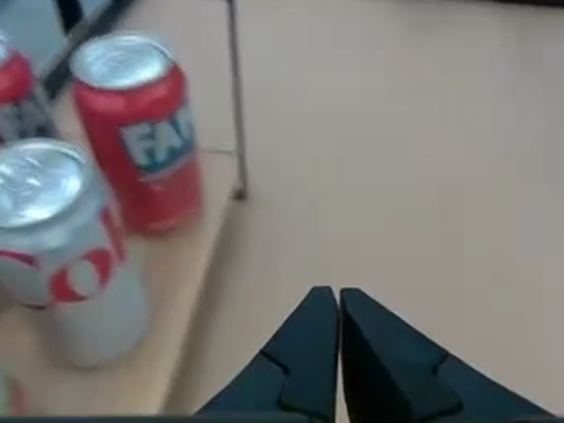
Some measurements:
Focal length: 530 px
**The surface at x=252, y=59 — depth (millimeters)? No need to be exact.**
approx. 624 mm

**Distance of the surface at x=324, y=275 from the lens (millimeters)? No need to be exact.**
approx. 414 mm

**Compared with the surface at x=286, y=369, is the surface at x=108, y=178 farther from the camera? Write 1 for yes and 0 for no.**
1

**the depth at the surface at x=20, y=221 (millimeters)? No need to be exact.**
approx. 221 mm

**So how far away from us is the surface at x=141, y=146 in this picture (millimeters)? No need to be exact.**
approx. 307 mm

